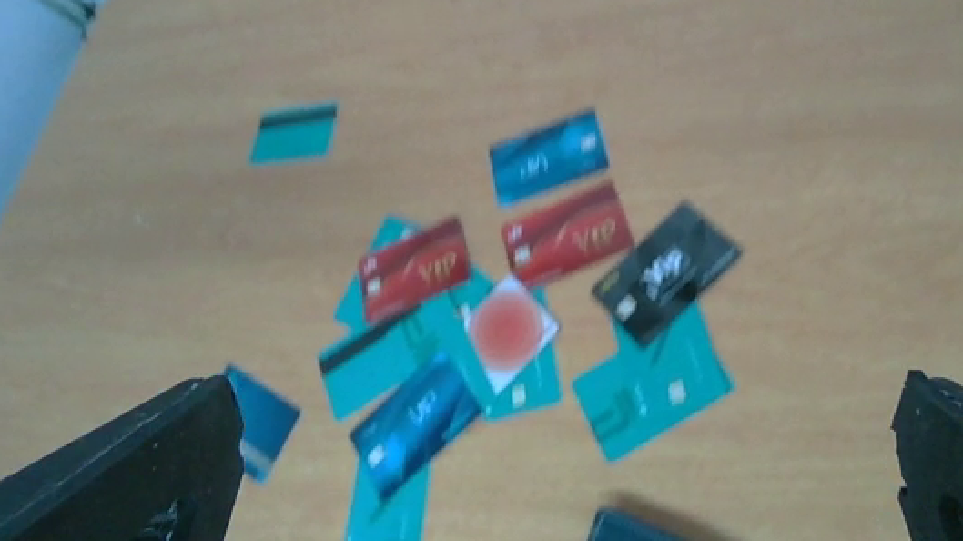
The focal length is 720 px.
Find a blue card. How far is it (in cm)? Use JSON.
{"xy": [559, 152], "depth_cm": 51.2}
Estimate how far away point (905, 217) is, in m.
0.41
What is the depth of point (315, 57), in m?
0.65
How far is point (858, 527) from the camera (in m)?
0.35
